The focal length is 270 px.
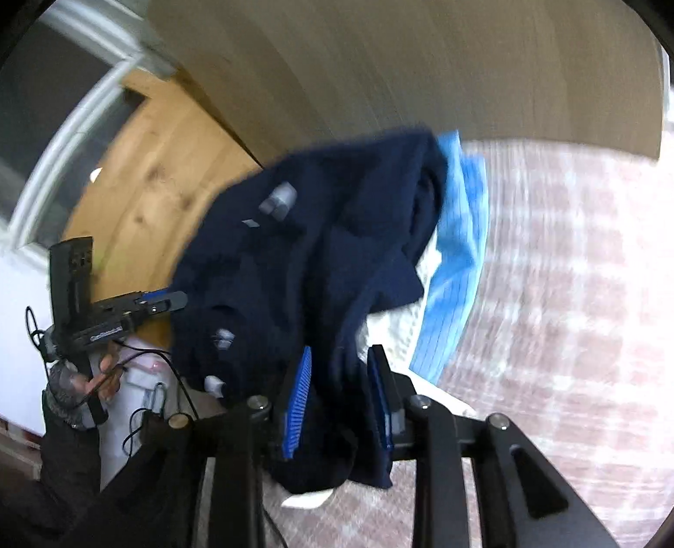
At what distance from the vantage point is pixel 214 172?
1.342 feet

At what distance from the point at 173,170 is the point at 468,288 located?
1.482ft

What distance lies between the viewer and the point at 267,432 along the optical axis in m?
0.069

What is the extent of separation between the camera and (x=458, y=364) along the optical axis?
0.161 meters

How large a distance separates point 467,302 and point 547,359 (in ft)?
0.233

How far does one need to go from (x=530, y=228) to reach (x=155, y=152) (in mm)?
509

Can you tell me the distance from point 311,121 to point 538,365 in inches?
12.63

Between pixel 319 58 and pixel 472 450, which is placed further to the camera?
pixel 319 58

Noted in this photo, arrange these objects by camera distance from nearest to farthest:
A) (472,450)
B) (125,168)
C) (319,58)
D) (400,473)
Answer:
(472,450)
(400,473)
(319,58)
(125,168)

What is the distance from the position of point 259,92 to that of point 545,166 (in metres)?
0.321

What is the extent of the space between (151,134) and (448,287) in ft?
1.575

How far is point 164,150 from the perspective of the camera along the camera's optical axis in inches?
13.52

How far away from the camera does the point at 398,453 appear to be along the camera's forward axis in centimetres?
6.4

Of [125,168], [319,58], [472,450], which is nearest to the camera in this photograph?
[472,450]

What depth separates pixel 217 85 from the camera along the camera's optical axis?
0.270 metres

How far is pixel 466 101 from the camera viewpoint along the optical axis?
170 millimetres

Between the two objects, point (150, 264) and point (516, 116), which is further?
point (150, 264)

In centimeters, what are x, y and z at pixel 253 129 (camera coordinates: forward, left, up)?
(32.8, 11.9, 20.7)

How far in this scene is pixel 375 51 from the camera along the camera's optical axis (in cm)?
16.9

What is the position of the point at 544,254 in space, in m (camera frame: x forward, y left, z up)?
(0.151, -0.151, 0.015)

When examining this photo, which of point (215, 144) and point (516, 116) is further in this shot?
point (215, 144)

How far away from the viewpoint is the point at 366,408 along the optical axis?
0.108 metres

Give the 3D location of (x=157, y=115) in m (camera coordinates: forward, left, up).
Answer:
(0.320, 0.305, 0.274)
